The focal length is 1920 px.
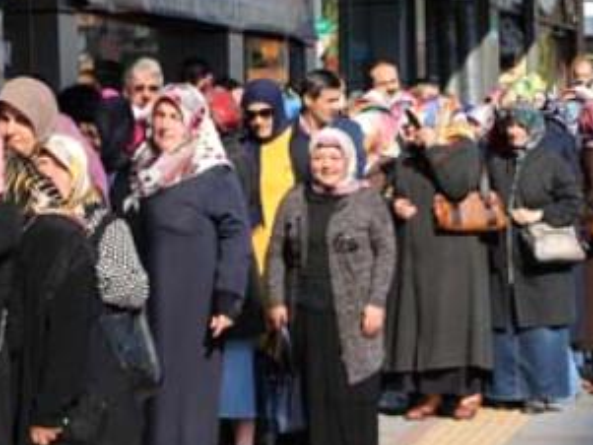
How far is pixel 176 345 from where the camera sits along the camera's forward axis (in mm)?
7591

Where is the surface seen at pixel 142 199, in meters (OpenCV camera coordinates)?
(-0.62, -0.09, 7.69)

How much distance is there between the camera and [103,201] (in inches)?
241

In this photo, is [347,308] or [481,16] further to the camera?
[481,16]

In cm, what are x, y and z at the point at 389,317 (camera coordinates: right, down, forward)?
(49, 51, 1031)

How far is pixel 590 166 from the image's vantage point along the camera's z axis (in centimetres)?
1111

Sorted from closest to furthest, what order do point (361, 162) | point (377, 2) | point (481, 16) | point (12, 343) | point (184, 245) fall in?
point (12, 343) → point (184, 245) → point (361, 162) → point (377, 2) → point (481, 16)

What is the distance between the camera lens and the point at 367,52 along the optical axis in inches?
842

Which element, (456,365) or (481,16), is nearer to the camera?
(456,365)

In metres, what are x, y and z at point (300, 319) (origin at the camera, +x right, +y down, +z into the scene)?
(0.02, 0.44, 8.60)

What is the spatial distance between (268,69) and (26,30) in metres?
4.77

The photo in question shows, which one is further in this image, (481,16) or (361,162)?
(481,16)

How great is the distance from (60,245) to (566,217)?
5.64 metres

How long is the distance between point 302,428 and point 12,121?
3.12 meters

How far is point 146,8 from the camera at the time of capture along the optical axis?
13.2 meters

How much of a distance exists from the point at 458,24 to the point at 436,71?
1390 mm

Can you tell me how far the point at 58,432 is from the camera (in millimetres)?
5256

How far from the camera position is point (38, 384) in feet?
17.2

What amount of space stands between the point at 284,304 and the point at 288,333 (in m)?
0.15

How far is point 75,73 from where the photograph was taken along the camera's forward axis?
1242 centimetres

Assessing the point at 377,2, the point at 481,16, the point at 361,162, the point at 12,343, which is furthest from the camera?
the point at 481,16

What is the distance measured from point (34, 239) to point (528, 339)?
19.3 ft

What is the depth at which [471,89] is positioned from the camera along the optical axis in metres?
24.7
